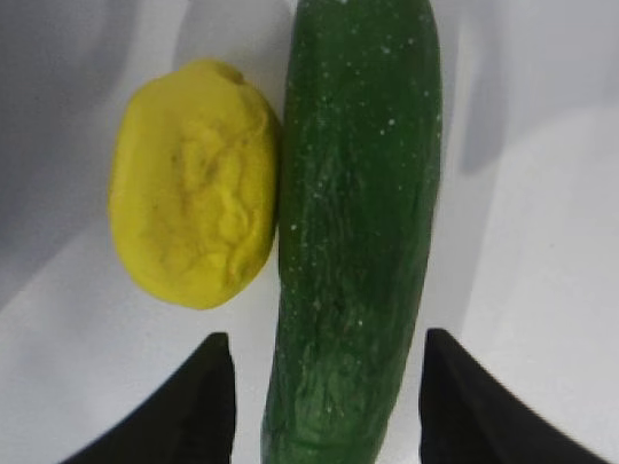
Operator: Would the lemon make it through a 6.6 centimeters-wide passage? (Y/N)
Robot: Y
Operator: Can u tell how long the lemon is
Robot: 7 centimeters
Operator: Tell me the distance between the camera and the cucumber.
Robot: 14 centimeters
